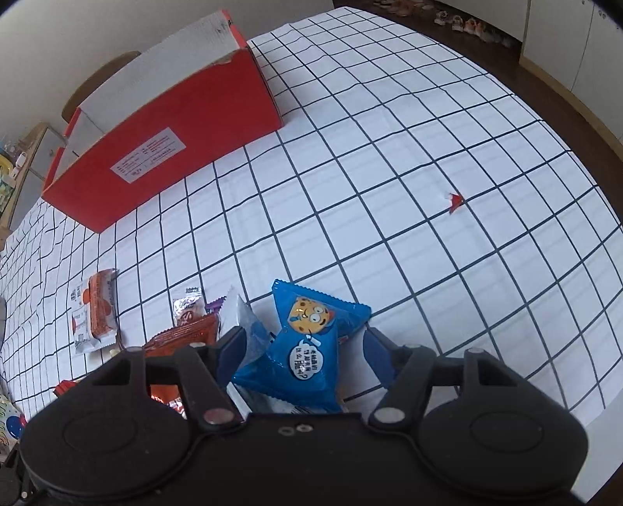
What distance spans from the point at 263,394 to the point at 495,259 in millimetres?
183

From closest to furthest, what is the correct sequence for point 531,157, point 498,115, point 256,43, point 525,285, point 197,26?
1. point 525,285
2. point 531,157
3. point 498,115
4. point 197,26
5. point 256,43

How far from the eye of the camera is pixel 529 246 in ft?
0.571

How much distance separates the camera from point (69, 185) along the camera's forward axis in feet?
0.732

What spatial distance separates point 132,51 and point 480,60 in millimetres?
1880

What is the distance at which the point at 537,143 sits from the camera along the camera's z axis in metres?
0.198

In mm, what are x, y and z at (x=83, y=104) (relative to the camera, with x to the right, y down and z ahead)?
(-347, -251, 300)

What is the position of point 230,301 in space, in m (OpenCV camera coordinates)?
(-0.048, 0.023, 0.180)

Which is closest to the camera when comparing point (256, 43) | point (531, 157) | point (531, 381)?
point (531, 381)

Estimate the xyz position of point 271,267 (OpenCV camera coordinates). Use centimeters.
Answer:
(-2.6, 0.2, 22.6)

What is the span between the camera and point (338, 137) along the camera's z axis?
0.844 ft

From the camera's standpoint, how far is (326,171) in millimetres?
245

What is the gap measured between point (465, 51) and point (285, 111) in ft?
6.206

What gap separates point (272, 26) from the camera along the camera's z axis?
865 mm

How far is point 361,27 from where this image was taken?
337 millimetres

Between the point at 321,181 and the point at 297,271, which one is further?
the point at 321,181

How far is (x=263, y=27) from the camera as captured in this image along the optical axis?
85.5 centimetres

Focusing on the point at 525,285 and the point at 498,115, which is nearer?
the point at 525,285

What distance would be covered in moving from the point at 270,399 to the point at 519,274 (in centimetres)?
19.2

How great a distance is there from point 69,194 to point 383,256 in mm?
325

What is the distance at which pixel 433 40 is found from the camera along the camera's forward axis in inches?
11.38

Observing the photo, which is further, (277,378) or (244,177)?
(244,177)

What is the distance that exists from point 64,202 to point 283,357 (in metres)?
0.302
